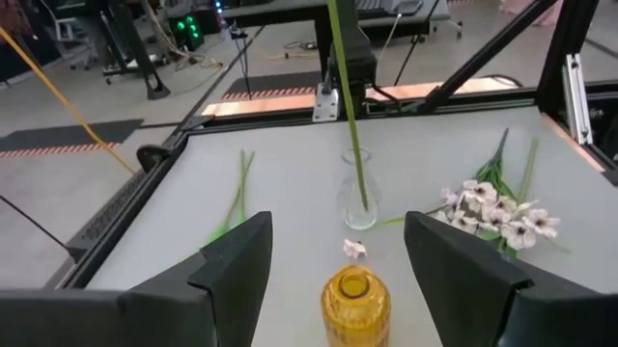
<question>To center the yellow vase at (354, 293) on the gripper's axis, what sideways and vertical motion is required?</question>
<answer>Move 2.5 cm right and 12.2 cm down.</answer>
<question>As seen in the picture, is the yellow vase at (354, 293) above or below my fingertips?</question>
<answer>The yellow vase at (354, 293) appears below the fingertips in the picture.</answer>
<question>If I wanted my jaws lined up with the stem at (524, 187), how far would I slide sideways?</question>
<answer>I'd say 29.0 cm right.</answer>
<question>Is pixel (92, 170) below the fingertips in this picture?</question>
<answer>No.</answer>
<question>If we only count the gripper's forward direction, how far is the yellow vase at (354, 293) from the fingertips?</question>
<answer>It's 11.1 cm.</answer>
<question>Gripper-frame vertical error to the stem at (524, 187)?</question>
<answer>Shift 10.9 cm down.</answer>
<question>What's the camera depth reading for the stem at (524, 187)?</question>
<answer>Somewhere near 43.8 cm.</answer>
